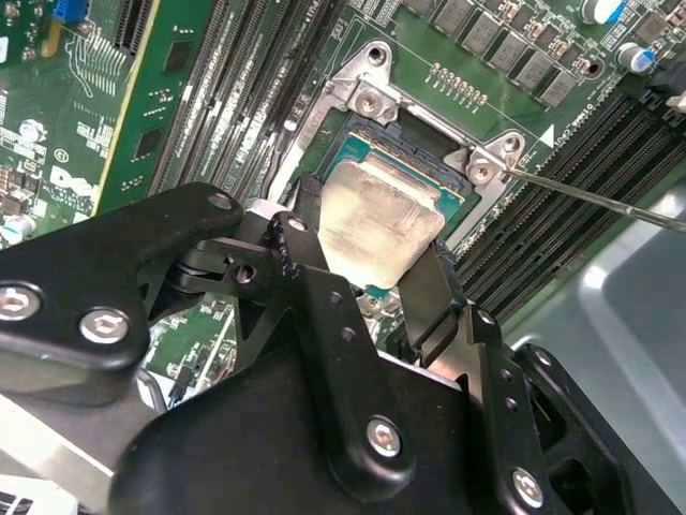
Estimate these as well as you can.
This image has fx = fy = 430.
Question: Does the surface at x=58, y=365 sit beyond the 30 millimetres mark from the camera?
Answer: yes

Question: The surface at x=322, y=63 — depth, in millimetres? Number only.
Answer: 135

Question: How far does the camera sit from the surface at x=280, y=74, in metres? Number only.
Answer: 0.137

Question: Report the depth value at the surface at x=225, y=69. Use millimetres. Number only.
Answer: 135

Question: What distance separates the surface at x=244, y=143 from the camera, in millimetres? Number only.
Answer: 150

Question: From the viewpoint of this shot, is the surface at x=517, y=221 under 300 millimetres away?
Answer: yes

